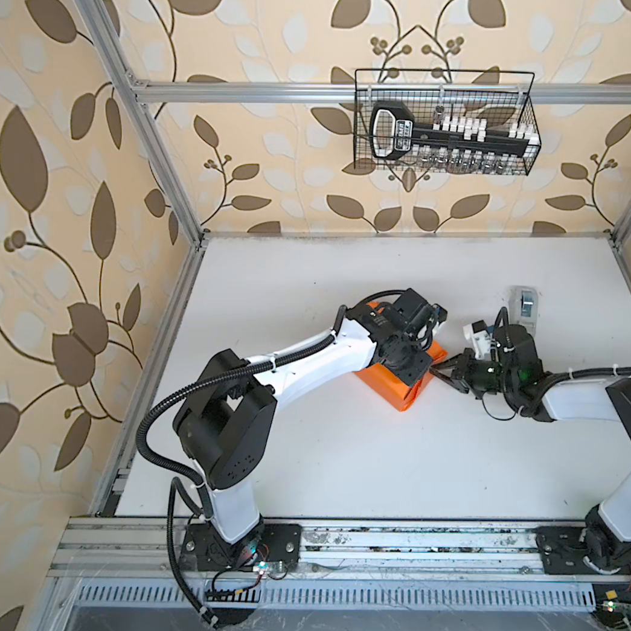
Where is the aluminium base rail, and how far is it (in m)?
(102, 564), 0.742 m
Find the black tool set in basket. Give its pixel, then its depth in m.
(393, 134), 0.861 m
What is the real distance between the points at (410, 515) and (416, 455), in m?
0.139
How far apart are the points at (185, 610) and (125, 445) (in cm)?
35.3
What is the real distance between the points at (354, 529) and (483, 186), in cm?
82.5
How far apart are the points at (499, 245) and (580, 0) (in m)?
0.580
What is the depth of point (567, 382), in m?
0.652
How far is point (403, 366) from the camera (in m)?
0.745
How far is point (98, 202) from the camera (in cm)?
85.9
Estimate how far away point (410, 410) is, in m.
0.904
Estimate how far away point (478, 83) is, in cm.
92.9
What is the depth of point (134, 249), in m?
1.002
